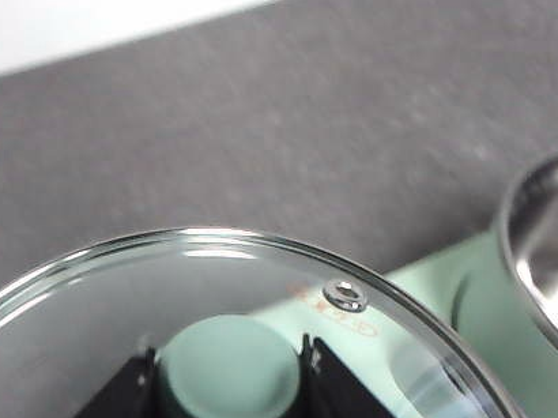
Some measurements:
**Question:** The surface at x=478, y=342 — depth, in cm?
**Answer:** approx. 32.6 centimeters

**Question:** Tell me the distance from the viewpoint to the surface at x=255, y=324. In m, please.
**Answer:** approx. 0.121 meters

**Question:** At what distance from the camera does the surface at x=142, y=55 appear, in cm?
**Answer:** approx. 60.5 centimeters

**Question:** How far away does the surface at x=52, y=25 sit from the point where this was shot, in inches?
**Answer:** approx. 22.3 inches

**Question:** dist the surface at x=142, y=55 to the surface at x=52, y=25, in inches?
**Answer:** approx. 3.4 inches

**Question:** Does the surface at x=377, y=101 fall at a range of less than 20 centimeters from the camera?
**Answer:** no

